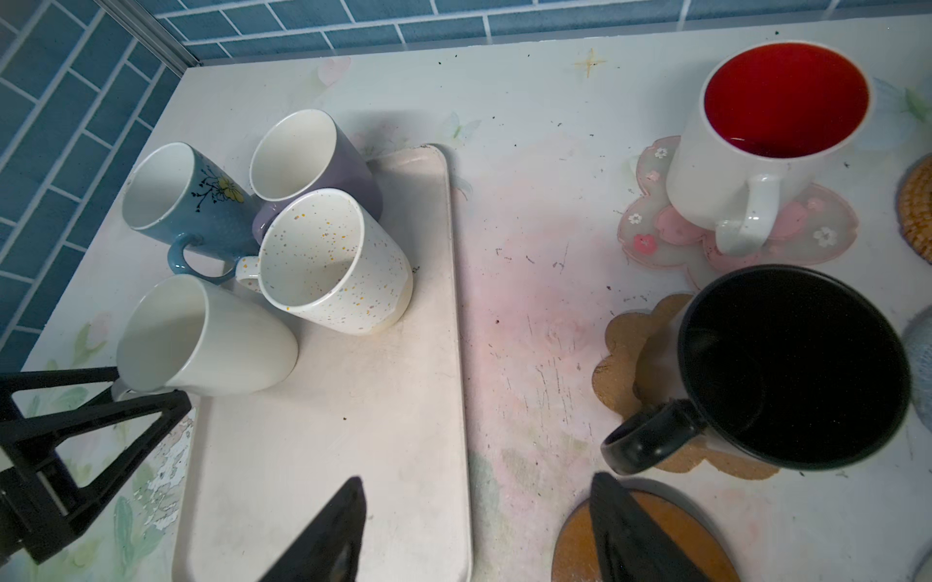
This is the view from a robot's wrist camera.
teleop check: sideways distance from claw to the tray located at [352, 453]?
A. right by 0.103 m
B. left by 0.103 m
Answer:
B.
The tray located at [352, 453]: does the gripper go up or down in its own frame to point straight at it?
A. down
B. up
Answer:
A.
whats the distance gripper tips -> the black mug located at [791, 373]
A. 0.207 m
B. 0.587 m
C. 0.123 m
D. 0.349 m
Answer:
A.
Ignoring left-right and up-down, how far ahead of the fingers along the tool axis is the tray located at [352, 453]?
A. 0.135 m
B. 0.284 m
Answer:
A.
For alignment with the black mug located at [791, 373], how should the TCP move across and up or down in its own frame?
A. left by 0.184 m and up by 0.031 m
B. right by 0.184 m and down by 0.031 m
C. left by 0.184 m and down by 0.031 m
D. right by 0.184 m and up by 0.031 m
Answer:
B.
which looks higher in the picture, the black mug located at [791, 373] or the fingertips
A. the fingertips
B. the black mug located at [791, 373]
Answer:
B.
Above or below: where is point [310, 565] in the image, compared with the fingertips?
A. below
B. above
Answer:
A.
